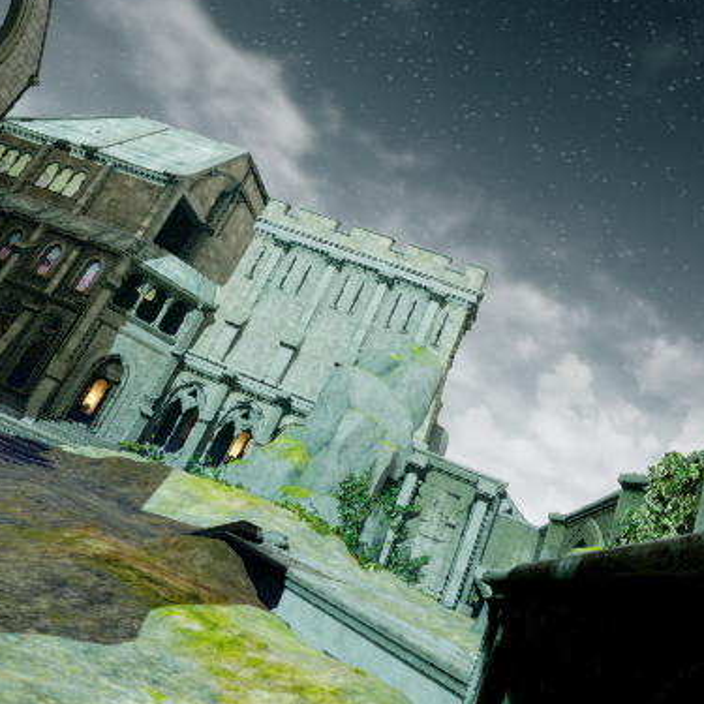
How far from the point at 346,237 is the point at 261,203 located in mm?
12359

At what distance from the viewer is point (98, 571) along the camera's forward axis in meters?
9.84

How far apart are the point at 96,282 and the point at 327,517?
16.8 metres

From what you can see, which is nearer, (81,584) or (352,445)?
(81,584)

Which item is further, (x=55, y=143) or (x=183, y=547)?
(x=55, y=143)

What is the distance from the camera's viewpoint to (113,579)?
381 inches

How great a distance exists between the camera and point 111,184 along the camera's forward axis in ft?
115

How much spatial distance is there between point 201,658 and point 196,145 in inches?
1451

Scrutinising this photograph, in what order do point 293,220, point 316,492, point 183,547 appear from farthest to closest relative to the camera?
point 293,220, point 316,492, point 183,547

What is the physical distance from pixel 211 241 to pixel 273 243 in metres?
6.00

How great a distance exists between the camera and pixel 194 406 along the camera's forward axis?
35.3m

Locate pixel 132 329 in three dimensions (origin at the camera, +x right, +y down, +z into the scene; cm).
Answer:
(-1139, -129, 3208)

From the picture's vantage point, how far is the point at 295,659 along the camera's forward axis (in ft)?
28.5

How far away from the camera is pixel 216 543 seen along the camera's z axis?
13.4m

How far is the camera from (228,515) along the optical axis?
70.1 feet

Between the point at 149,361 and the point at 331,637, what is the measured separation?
2491 cm

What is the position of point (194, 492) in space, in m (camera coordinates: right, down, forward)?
(-5.71, 5.06, 22.70)

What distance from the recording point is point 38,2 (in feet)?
90.5

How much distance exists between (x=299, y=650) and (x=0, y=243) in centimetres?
3125

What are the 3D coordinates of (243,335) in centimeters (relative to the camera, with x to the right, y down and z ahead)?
(-594, -104, 3349)

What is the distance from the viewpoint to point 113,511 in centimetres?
1804

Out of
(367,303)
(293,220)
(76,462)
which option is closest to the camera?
(76,462)

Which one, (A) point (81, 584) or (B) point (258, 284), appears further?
(B) point (258, 284)
